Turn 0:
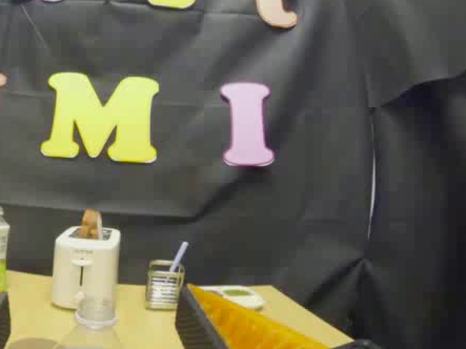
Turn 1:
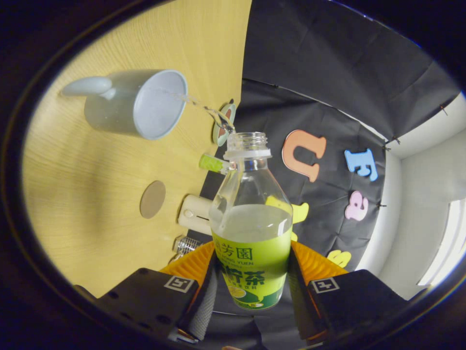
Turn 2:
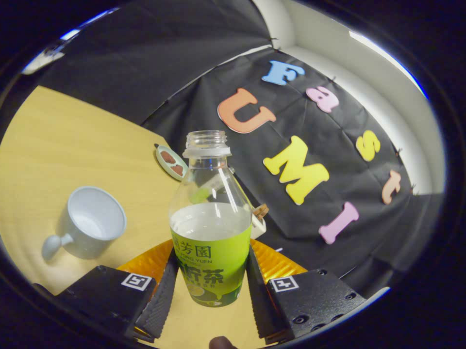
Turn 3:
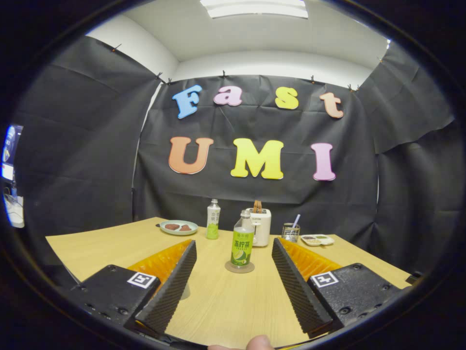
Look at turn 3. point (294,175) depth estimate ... 895 mm
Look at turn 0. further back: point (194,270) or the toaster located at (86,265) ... point (194,270)
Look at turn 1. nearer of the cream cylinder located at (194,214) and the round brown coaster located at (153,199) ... the round brown coaster
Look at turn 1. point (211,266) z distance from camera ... 94 mm
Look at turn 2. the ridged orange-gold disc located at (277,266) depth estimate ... 89 mm
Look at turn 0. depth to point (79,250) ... 547 mm
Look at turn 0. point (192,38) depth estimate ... 968 mm
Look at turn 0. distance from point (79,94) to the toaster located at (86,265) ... 566 mm
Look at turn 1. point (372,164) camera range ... 842 mm
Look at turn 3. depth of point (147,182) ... 991 mm
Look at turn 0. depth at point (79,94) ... 850 mm
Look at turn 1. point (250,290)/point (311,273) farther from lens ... point (250,290)
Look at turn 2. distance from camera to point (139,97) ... 678 mm
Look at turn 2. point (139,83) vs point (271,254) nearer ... point (271,254)
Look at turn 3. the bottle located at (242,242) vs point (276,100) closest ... the bottle located at (242,242)
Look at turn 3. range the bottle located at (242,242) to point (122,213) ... 948 mm
